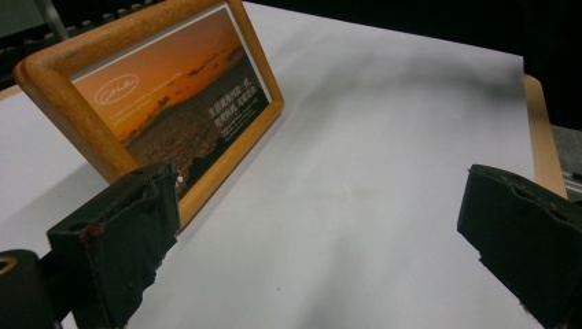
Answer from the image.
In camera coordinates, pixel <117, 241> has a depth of 6.3 cm.
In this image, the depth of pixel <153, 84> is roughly 18.6 cm.
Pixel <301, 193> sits 23.2 cm from the camera.
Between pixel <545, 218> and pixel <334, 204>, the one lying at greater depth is pixel <334, 204>.
